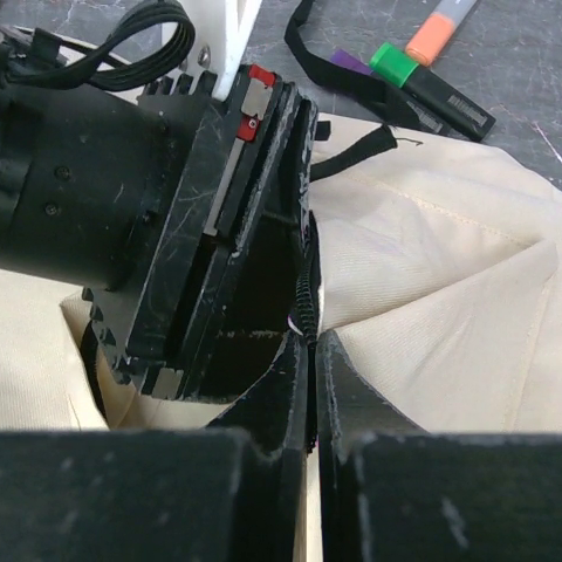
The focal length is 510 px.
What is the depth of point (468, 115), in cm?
37.9
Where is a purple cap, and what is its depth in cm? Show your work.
Pixel: (344, 59)
Edge pixels: (333, 54), (372, 73)
Span in pixels = sqrt((372 - 333)**2 + (73 - 54)**2) = 43 px
Actual span ~ 3.4 cm
Distance = focal length * actual span / span in pixels = 510 * 3.4 / 43 = 40.3 cm
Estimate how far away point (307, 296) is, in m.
0.151
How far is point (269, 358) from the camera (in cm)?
16.4
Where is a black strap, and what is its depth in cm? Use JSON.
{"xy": [375, 94], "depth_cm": 38.0}
